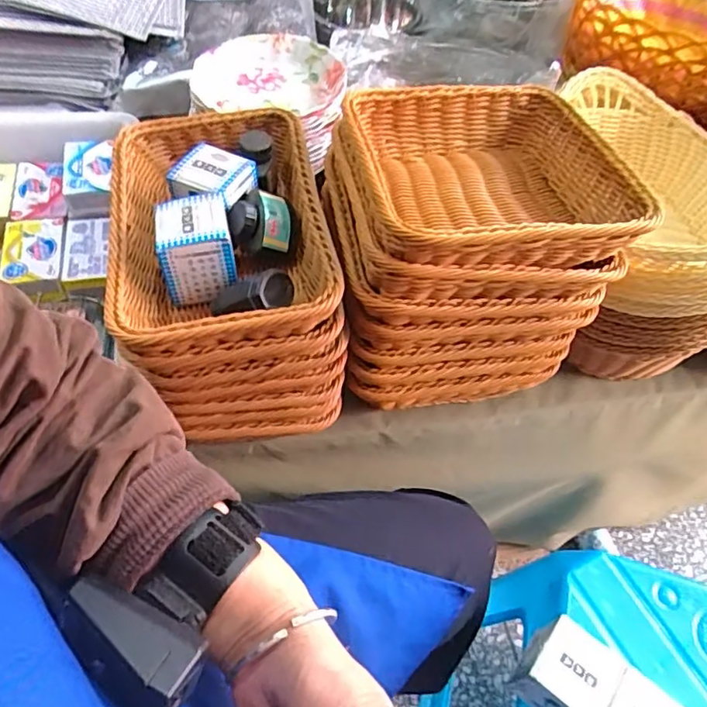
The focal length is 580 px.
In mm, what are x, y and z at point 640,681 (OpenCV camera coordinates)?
(213, 243, 430)

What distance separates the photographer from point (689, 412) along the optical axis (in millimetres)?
740

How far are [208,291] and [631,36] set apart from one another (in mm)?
604

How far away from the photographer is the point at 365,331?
1.676ft

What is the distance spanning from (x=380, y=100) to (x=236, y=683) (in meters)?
0.509

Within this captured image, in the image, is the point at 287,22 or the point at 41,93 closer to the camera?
the point at 41,93

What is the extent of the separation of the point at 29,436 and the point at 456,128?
0.508 m

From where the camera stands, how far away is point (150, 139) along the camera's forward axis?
0.591 meters

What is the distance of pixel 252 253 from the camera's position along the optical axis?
21.68 inches

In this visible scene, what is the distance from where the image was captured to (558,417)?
0.687 meters

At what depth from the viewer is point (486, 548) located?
533 millimetres

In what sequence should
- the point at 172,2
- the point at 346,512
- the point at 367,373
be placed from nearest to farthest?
the point at 346,512 < the point at 367,373 < the point at 172,2

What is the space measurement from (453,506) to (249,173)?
14.33 inches

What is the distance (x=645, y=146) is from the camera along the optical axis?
73.7 centimetres

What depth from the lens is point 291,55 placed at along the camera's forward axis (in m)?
0.745

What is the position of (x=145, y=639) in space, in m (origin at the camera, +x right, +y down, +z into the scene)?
(-0.091, 0.125, 0.255)

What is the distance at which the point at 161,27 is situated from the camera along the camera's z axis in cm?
79.2

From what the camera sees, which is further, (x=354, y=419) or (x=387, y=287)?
(x=354, y=419)

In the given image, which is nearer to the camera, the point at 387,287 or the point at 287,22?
the point at 387,287

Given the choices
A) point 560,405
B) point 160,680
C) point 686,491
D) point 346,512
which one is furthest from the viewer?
point 686,491

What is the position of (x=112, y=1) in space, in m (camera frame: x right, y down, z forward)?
(-0.328, -0.479, 0.790)

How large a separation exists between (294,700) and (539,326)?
15.25 inches

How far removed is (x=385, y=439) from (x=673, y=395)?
14.54 inches
